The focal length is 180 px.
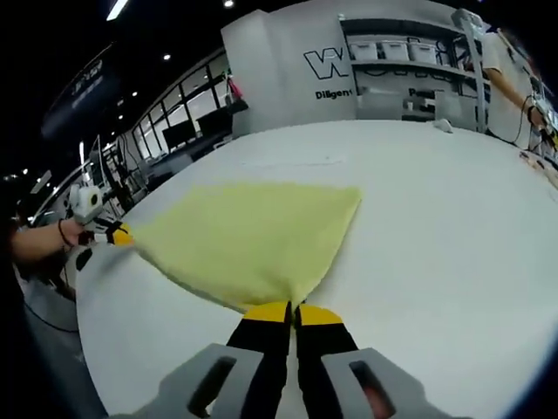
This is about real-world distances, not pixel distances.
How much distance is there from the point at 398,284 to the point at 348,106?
2.558 metres

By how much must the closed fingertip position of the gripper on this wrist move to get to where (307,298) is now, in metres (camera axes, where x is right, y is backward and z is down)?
(0.004, -0.014, 0.011)

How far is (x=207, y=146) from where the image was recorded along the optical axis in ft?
6.851

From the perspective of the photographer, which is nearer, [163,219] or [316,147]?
[163,219]

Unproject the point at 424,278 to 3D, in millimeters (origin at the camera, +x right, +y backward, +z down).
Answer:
(117, -123, 51)

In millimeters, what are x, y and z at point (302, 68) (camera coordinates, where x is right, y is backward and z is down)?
(174, -1883, -2041)

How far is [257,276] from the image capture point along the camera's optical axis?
15.8cm

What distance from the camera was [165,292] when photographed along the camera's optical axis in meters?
0.171

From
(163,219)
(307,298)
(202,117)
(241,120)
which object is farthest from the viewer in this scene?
(202,117)

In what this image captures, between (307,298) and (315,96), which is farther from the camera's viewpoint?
(315,96)

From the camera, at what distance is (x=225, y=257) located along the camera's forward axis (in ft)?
0.623

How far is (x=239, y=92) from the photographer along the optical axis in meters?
2.119

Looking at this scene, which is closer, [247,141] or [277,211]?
[277,211]

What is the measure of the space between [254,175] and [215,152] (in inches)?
23.55

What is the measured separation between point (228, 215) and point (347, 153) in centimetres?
29.7

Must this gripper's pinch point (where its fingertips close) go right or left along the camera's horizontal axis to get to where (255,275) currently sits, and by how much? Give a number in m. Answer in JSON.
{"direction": "left", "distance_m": 0.042}

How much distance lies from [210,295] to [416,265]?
7.81 inches

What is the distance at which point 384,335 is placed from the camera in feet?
0.324

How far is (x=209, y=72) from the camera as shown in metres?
2.650

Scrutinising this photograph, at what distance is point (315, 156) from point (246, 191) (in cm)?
19.5

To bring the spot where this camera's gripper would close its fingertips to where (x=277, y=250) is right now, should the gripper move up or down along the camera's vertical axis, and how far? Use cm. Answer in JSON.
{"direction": "up", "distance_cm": 2.4}

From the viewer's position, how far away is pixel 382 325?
0.106 m

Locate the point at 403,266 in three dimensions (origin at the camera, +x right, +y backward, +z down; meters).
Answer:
(0.103, -0.140, 0.043)

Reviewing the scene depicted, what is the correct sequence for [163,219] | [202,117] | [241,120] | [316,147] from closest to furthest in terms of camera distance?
1. [163,219]
2. [316,147]
3. [241,120]
4. [202,117]

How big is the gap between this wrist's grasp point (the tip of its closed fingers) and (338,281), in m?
0.037

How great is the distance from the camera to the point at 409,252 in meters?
0.149

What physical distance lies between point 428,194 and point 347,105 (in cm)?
241.2
